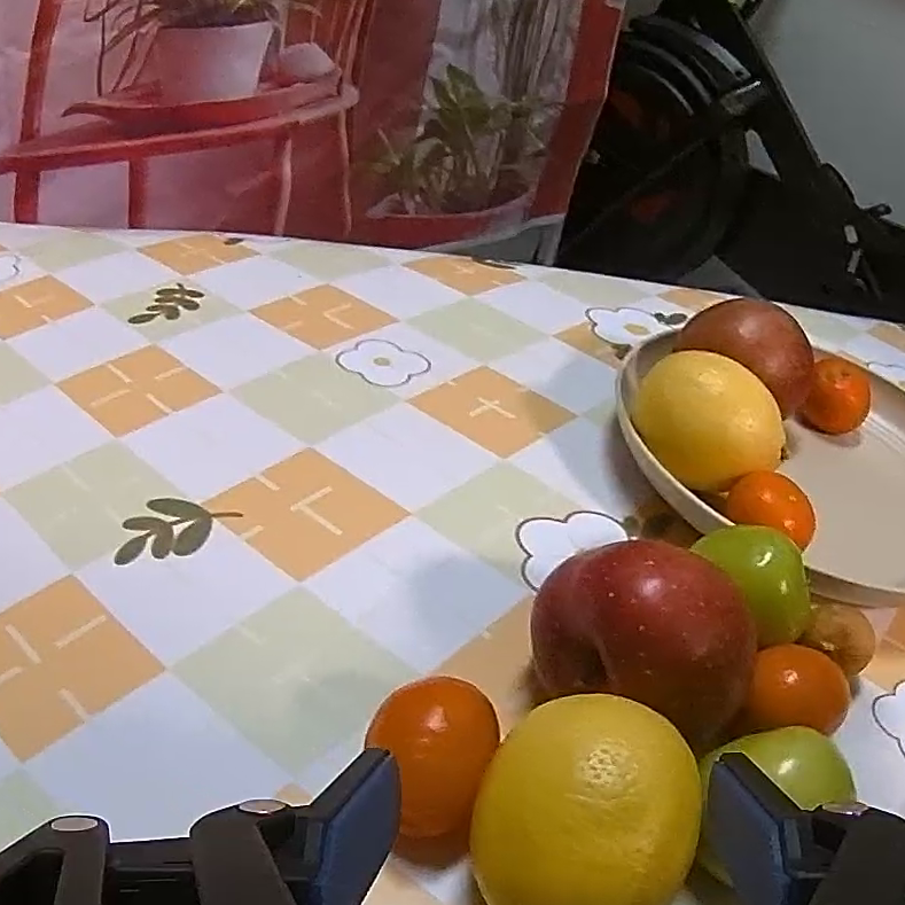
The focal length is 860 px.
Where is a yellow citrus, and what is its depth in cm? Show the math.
Pixel: (585, 822)
Edge pixels: (475, 803), (695, 849)
Size in pixels = sqrt((695 - 475)^2 + (849 - 803)^2) = 225 px
True size ≈ 5.1 cm
Distance from the camera = focal length * true size / size in pixels = 860 * 5.1 / 225 = 19.5 cm
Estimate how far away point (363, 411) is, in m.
0.355
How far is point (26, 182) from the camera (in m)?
0.634
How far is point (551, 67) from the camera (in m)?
1.113
